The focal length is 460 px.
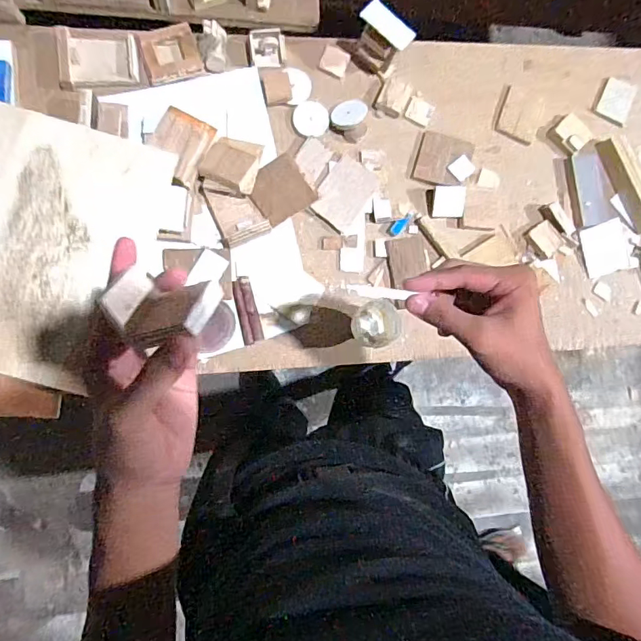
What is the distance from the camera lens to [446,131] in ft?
2.474

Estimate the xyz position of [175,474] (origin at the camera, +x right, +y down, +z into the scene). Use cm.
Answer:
(-10.2, 10.9, 32.5)

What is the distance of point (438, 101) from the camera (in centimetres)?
75.4

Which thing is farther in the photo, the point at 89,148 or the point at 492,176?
the point at 492,176

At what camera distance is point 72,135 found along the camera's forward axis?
61.0cm

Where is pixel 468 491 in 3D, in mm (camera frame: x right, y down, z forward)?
(475, 549, 1481)

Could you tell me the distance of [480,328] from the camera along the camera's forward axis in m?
0.350

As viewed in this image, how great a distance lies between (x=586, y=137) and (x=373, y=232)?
39.9cm

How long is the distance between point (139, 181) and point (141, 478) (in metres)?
0.451

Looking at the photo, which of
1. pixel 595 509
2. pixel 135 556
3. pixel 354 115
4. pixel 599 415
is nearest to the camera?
pixel 135 556

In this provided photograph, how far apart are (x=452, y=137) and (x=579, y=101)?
248 mm

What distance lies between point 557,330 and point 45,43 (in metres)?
0.893

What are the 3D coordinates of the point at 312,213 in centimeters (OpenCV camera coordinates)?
(-1.3, -16.5, 71.1)

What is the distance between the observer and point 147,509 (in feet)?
1.032

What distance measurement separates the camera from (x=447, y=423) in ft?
4.932

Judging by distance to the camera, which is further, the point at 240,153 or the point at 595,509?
the point at 240,153

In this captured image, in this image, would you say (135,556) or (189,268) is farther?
(189,268)

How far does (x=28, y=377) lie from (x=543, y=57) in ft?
3.080

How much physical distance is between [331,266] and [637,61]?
64.8 centimetres

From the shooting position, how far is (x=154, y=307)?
30.9 centimetres

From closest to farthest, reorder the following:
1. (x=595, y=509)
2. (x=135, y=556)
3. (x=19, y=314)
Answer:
(x=135, y=556) → (x=595, y=509) → (x=19, y=314)

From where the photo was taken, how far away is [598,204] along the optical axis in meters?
0.772

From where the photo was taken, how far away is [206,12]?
0.680 meters
